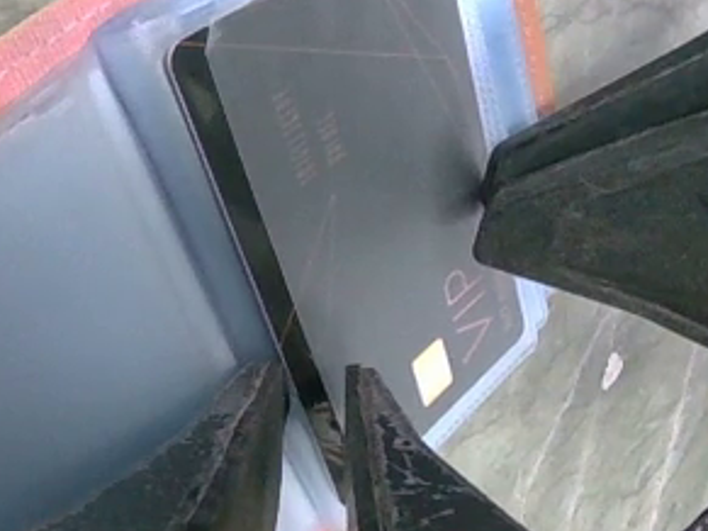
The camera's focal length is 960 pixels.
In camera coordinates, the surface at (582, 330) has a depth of 23.2 cm.
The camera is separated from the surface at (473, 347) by 18.0 cm.
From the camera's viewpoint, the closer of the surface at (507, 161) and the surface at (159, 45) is the surface at (159, 45).
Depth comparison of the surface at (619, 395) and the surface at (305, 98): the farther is the surface at (619, 395).
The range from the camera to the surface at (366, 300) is 15.5 cm.
